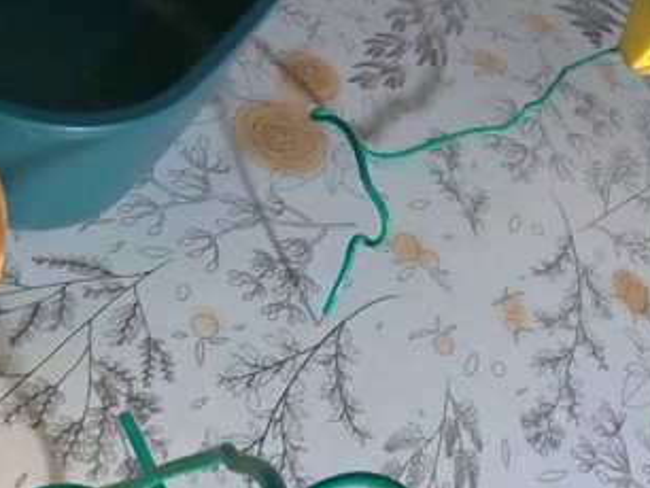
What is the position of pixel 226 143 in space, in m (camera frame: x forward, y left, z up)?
(0.316, 0.038, 0.037)

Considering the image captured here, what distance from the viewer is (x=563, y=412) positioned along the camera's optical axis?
0.305 m

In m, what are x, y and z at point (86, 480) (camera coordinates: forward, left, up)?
(0.218, 0.066, -0.065)

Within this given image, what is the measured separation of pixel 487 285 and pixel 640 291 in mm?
79

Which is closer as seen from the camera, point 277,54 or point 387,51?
point 277,54

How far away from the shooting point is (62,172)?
0.718ft

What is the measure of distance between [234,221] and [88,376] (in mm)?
84

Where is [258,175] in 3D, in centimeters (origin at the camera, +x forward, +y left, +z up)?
(31.4, 2.6, 2.5)

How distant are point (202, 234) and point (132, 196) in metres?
0.027

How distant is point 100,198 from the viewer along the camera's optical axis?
0.252 m

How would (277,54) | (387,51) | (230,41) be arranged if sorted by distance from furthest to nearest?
(387,51)
(277,54)
(230,41)

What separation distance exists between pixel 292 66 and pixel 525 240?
12.1cm

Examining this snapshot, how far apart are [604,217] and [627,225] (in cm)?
1.2

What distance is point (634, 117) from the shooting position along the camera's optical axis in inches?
17.35

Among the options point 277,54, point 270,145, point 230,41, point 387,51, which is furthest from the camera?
point 387,51

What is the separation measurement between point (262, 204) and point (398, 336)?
0.069 m

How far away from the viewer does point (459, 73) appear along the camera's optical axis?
0.403 m

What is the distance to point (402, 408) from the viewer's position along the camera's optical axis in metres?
0.277

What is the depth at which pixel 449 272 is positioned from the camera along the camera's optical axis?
0.324 meters

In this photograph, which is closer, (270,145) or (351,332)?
(351,332)

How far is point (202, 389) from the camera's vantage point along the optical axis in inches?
9.85

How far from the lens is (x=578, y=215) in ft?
1.238
